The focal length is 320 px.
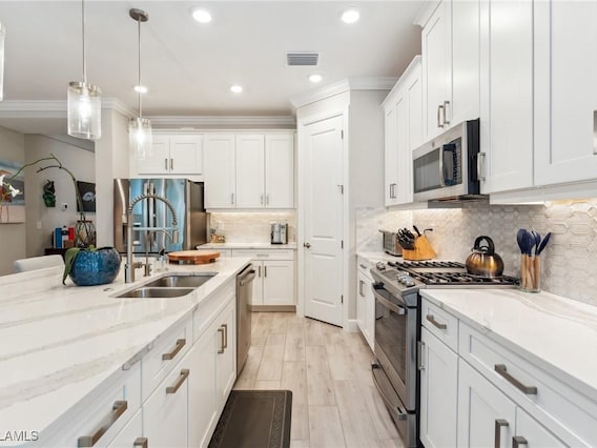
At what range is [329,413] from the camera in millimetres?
2140

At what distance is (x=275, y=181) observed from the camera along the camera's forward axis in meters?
4.62

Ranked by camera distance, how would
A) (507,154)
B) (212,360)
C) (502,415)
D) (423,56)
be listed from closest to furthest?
(502,415) → (507,154) → (212,360) → (423,56)

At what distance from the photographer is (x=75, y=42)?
295 centimetres

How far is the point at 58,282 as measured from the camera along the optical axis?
1761 mm

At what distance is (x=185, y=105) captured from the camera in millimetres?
4536

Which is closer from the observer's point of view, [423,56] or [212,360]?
[212,360]

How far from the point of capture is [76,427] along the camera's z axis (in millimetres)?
674

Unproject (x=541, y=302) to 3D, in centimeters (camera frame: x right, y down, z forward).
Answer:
(108, 35, 141)

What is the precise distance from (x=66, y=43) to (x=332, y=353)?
12.5ft

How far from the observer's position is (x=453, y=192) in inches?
70.3

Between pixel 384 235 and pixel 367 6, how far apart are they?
2117 mm

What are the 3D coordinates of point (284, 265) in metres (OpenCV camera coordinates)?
(-0.20, 0.57, 4.44)

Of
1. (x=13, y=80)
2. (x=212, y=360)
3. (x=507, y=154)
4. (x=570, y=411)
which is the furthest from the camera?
(x=13, y=80)

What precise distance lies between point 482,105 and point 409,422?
67.3 inches

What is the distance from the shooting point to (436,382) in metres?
1.55

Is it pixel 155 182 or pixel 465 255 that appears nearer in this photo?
pixel 465 255

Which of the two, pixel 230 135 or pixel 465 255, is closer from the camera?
pixel 465 255

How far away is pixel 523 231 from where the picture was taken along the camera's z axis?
158 centimetres

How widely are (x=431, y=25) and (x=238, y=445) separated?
2.99m

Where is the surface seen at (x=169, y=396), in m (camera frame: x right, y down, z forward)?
(-0.47, 0.63, 1.18)

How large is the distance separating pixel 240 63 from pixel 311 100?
1.08 metres

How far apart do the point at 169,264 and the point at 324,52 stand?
2.38 metres
